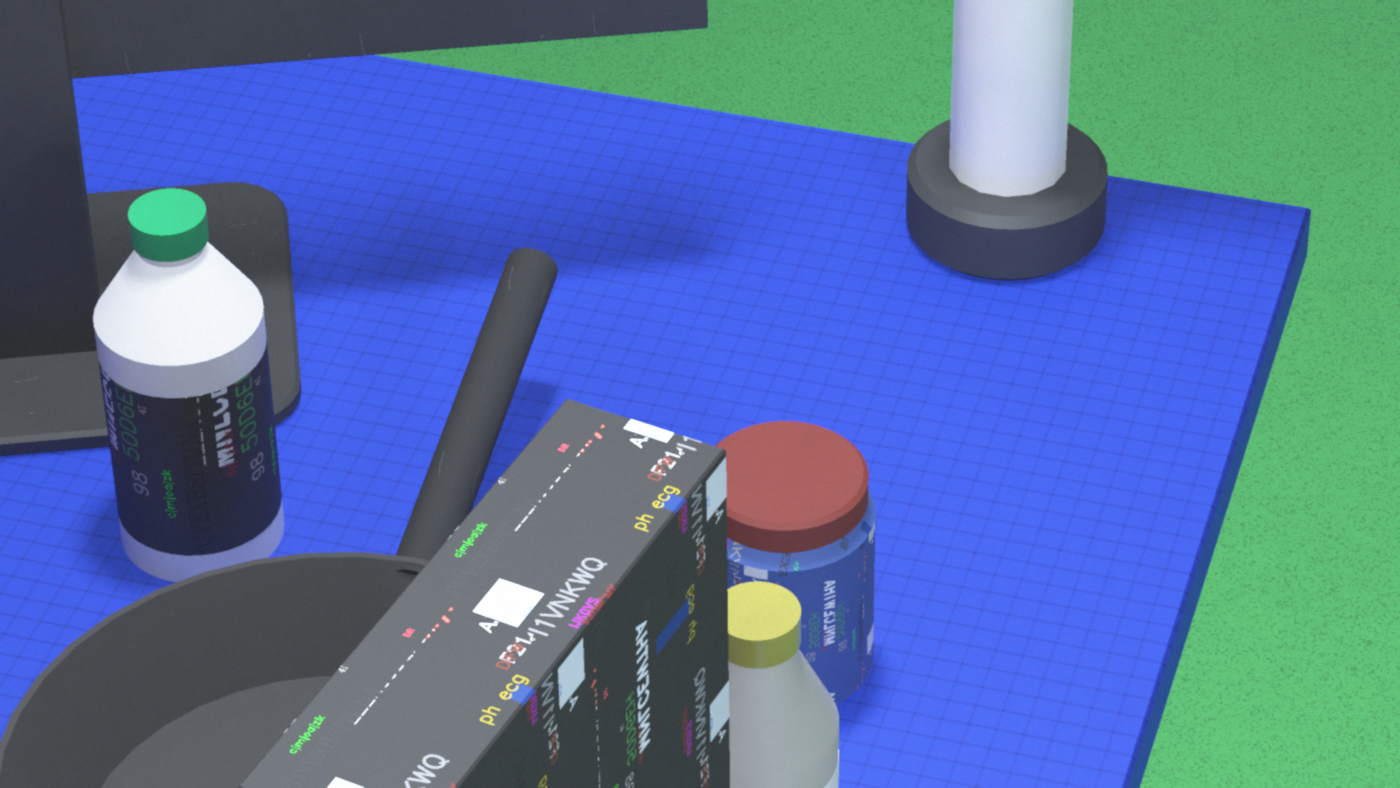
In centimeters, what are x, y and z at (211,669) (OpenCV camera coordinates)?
(-19.0, 10.7, 170.7)

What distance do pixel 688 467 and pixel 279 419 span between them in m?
0.517

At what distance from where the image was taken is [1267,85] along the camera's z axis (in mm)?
3134

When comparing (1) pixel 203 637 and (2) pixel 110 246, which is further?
(2) pixel 110 246

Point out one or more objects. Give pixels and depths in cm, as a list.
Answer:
- bottle [187,398]: 170.7 cm

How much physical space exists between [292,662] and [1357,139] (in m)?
1.527

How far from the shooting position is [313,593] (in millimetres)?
1713

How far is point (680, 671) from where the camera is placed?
54.35 inches

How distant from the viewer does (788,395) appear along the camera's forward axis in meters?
1.855

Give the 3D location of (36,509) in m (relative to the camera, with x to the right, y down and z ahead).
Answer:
(-0.273, 0.047, 1.804)

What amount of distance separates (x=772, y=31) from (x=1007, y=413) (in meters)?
1.380

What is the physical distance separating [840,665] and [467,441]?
0.590 feet

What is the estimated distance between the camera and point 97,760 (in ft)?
5.490

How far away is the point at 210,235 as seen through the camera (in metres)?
1.930

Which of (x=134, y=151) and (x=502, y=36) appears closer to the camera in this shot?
(x=502, y=36)

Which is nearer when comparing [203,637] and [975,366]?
[203,637]

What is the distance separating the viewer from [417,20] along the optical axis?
181.4cm

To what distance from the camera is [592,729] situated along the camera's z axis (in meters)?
1.327
